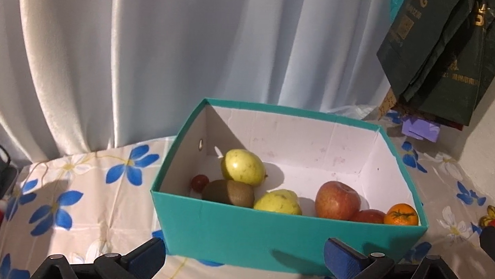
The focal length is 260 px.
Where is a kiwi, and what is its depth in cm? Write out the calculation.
Location: (229, 192)
Edge pixels: (204, 188), (254, 196)
Size in the image = √((254 − 204)² + (196 − 188)²) = 51 px
True size ≈ 6.8 cm
Depth = focal length × true size ÷ size in the image = 260 × 6.8 ÷ 51 = 34.7 cm
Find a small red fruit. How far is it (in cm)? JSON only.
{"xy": [199, 181], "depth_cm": 36.4}
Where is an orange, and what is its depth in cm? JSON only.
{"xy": [401, 214], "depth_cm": 22.6}
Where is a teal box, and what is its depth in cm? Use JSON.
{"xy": [277, 238], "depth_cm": 24.0}
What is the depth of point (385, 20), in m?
0.431
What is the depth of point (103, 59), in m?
0.328
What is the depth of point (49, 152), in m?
0.402
